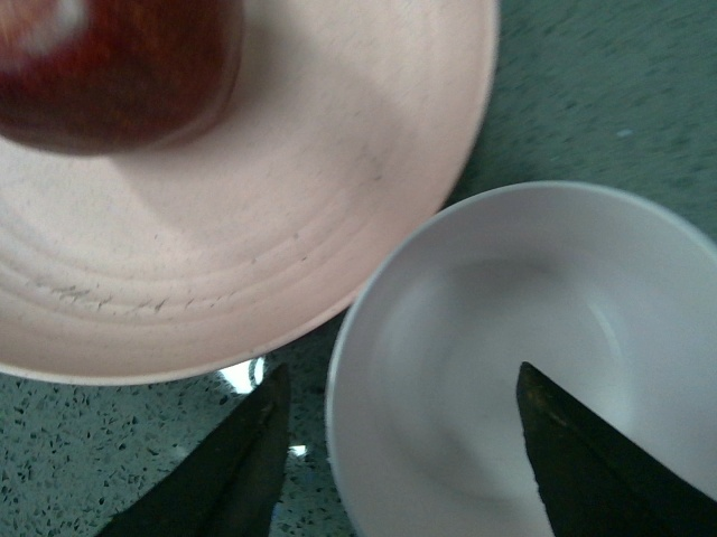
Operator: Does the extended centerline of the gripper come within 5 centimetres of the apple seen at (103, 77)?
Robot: No.
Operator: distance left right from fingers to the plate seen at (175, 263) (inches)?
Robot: 2.8 inches to the left.
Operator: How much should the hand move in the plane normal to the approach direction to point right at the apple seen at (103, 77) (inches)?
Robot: 2.5 inches to the left and 2.3 inches up.
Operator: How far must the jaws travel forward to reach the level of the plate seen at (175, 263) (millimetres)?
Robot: Roughly 58 millimetres.
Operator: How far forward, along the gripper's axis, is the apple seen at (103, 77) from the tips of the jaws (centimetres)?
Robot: Roughly 2.7 centimetres.
